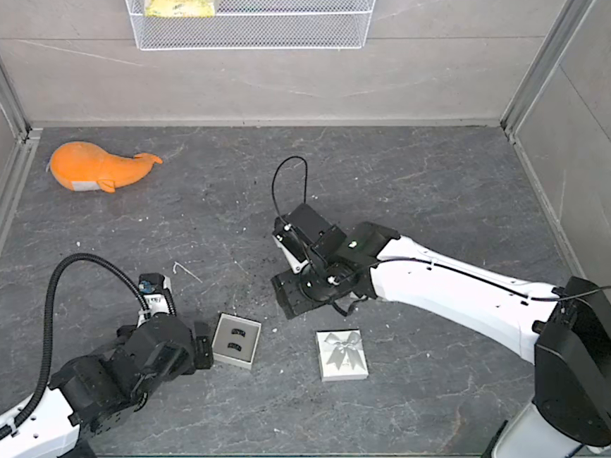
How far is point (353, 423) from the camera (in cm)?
81.2
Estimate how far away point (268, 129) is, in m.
1.23
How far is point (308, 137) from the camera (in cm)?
120.7
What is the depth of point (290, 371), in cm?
86.3
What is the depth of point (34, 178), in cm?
113.2
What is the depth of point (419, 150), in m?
1.18
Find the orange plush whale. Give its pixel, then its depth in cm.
(84, 167), 105.6 cm
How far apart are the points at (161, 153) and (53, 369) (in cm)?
50.8
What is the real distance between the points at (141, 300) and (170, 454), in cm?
27.0
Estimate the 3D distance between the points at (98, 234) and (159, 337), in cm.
48.2
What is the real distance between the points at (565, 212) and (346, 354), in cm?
62.5
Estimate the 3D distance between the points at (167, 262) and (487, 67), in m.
0.82
